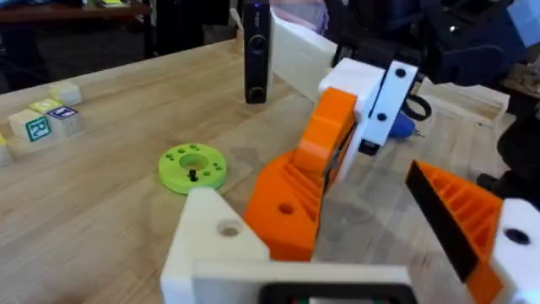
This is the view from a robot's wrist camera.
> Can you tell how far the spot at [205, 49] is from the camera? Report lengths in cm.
81.5 cm
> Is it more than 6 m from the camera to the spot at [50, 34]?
No
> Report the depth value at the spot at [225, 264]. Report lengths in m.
0.088 m
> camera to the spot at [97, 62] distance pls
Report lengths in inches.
104.8 in
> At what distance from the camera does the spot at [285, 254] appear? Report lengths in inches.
4.6 in
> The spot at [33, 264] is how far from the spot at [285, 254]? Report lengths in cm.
28.7 cm
